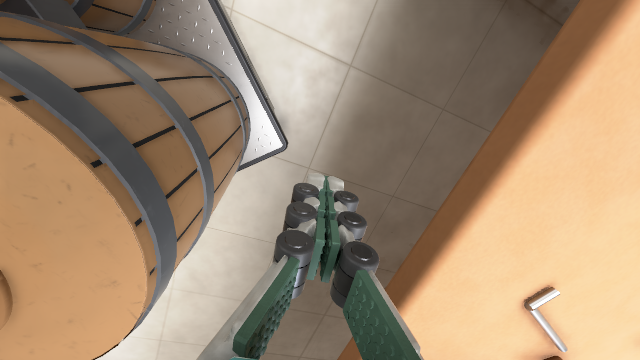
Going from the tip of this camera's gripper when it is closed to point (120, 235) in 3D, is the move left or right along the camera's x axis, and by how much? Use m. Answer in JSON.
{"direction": "left", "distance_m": 0.172}

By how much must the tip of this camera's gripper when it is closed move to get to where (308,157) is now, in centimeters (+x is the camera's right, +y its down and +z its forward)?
(-4.9, -10.6, 81.9)

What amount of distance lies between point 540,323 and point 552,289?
0.057 m

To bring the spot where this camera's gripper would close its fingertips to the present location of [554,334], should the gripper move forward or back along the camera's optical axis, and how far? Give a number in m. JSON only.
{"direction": "forward", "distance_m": 0.169}

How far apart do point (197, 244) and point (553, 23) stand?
1.679 metres

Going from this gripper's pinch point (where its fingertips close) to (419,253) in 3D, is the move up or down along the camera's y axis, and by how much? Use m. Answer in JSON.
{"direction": "down", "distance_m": 0.075}

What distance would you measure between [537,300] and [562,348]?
0.131m

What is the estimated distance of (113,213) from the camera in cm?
19.1

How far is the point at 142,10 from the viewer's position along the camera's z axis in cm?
55.0

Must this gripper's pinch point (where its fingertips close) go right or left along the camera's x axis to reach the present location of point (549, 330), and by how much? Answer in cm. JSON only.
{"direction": "right", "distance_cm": 30.4}

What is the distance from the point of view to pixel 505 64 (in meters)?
0.897

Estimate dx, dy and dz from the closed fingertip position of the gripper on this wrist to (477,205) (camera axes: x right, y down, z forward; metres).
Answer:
(0.155, 0.012, 0.084)

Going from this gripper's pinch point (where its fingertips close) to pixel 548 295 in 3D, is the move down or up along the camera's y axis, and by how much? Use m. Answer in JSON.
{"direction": "down", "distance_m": 0.127}

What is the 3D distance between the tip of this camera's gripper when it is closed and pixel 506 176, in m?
0.186

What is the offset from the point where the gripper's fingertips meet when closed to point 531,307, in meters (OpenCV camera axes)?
(0.262, 0.146, 0.143)

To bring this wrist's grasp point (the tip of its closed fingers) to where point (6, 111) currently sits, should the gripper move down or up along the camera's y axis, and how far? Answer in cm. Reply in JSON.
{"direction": "up", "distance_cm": 5.8}

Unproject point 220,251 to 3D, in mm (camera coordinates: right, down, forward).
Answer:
(-474, 341, 1118)

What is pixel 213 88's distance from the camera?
46.8 centimetres

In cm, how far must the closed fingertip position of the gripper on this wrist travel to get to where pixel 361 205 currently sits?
97.0

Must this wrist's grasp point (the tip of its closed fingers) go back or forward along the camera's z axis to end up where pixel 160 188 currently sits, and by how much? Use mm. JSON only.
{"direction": "forward", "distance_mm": 82}
